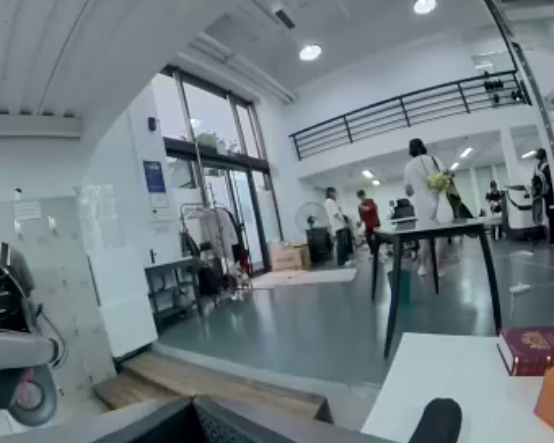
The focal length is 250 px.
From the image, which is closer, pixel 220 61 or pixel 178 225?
pixel 178 225

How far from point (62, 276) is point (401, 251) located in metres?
2.613

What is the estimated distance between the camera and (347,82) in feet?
19.085

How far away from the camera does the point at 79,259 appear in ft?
5.732

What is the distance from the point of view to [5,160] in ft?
5.086

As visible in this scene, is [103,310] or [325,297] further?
[325,297]

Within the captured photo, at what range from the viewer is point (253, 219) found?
4.969 m

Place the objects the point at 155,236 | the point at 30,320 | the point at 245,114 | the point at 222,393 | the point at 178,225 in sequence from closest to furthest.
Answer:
the point at 30,320 < the point at 222,393 < the point at 155,236 < the point at 178,225 < the point at 245,114

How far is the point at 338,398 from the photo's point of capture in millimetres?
1162

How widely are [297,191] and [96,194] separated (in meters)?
4.728

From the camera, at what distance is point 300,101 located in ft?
21.012

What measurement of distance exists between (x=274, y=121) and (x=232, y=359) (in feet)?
18.788

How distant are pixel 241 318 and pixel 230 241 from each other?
1375mm

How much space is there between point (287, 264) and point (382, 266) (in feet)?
5.854

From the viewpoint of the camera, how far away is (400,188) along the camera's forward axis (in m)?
5.608

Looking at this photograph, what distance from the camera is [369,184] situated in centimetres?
599.0

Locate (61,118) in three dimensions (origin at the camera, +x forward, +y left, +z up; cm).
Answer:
(209.3, 234.0, 136.2)

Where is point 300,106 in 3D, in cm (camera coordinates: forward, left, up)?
(642.0, -69.2, 293.5)

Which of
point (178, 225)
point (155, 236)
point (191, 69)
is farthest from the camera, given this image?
point (191, 69)

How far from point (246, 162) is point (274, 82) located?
2143 mm

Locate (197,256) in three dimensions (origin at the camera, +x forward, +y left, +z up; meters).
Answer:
(3.151, 1.046, -0.456)

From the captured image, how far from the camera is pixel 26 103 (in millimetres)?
1663

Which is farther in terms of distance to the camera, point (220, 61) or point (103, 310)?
point (220, 61)
